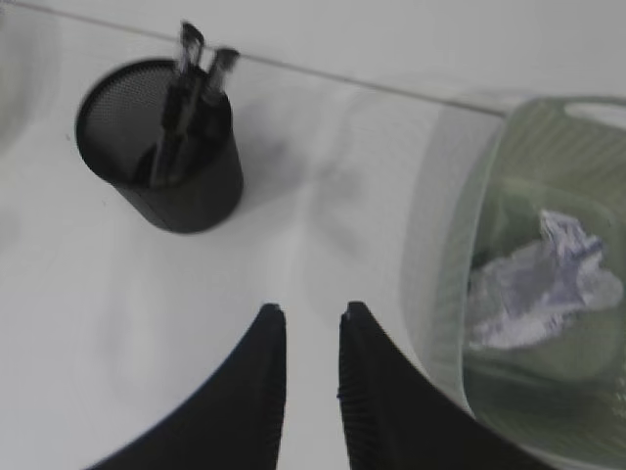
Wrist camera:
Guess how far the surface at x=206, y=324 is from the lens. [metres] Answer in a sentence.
The estimated depth of the surface at x=206, y=324 from the camera is 0.328 m.
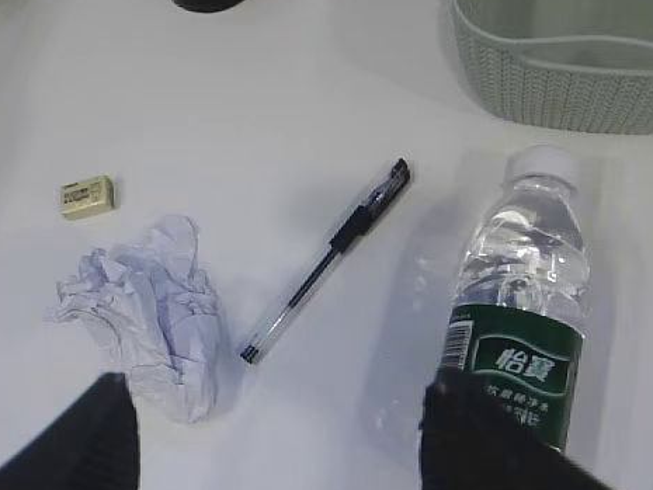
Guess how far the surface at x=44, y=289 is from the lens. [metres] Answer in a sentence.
The estimated depth of the surface at x=44, y=289 from the camera is 0.434 m.
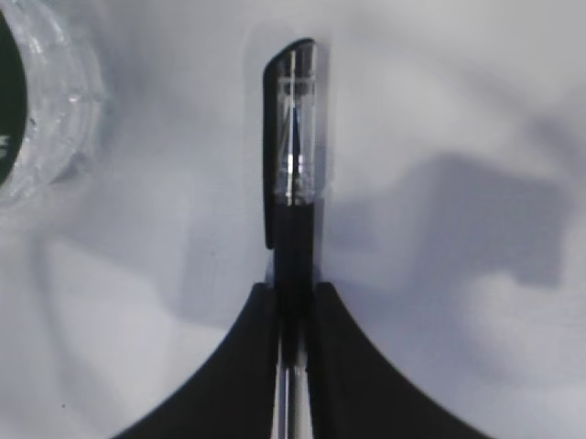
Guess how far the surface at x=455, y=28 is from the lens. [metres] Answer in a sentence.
The estimated depth of the surface at x=455, y=28 from the camera is 0.103 m.
